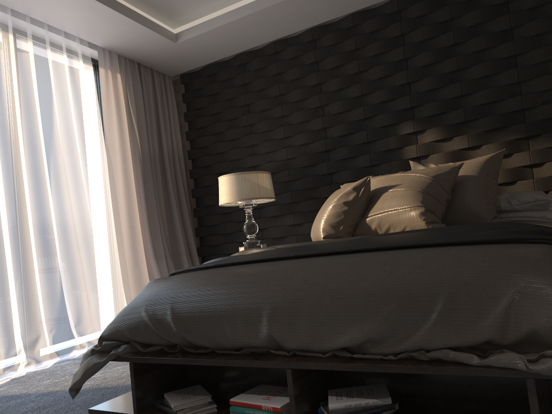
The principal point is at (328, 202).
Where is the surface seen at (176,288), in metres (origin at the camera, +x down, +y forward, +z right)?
(0.37, 2.05, -0.66)

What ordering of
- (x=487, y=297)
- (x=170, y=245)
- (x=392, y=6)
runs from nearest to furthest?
(x=487, y=297) < (x=392, y=6) < (x=170, y=245)

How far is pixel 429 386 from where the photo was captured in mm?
1698

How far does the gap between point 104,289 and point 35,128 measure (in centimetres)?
135

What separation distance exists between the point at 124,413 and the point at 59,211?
2.07 meters

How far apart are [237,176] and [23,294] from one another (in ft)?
5.42

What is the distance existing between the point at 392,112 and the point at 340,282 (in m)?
2.43

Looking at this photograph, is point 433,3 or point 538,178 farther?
point 433,3

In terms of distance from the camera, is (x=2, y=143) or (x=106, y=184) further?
(x=106, y=184)

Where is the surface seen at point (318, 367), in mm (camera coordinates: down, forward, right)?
(549, 1571, -33)

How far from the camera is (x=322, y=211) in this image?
2923 millimetres

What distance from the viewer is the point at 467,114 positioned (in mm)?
3528

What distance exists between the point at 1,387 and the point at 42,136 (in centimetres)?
169

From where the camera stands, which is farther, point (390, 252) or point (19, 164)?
point (19, 164)

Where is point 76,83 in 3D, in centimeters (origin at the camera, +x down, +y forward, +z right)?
(-96, 382, -203)

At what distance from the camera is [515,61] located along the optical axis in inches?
134

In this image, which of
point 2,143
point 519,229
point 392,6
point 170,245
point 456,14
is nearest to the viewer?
point 519,229

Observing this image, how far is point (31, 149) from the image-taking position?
133 inches

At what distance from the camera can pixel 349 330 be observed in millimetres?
1563

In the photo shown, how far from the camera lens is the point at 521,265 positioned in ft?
4.64

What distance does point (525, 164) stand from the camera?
131 inches

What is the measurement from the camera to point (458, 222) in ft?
9.29

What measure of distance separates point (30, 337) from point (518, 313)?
3.18 metres
